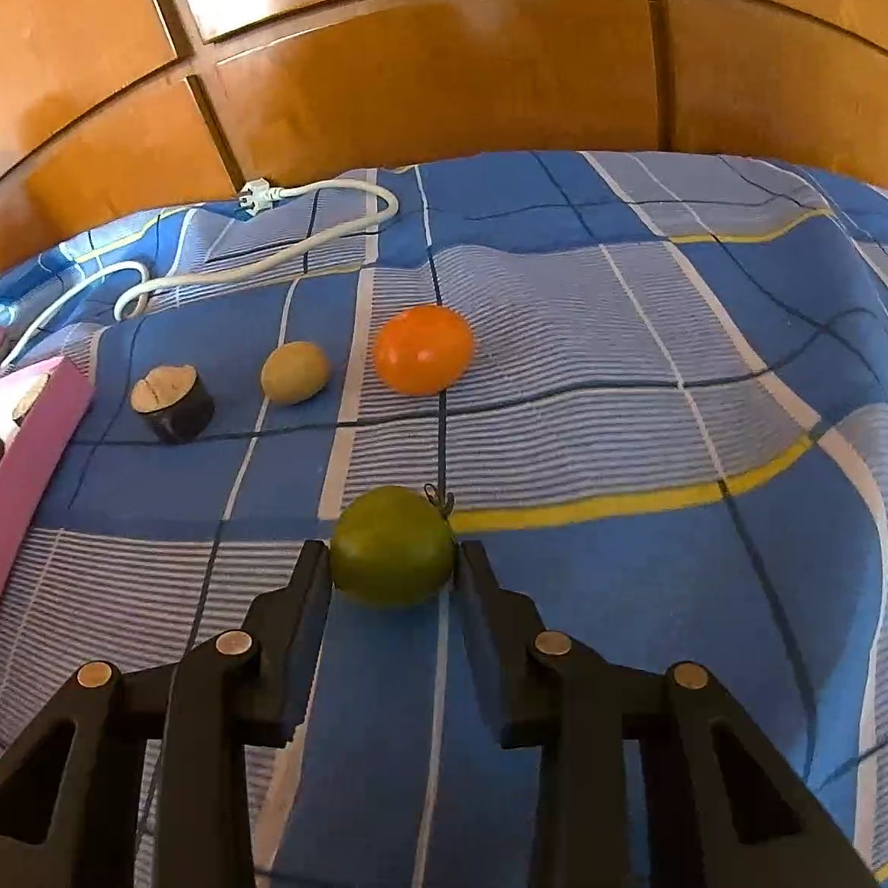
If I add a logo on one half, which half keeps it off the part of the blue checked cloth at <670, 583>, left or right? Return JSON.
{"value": "left"}
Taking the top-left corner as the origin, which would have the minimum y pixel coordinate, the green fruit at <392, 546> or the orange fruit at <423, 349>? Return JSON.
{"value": "the orange fruit"}
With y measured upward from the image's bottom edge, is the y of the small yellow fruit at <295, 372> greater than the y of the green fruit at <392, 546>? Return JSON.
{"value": "yes"}
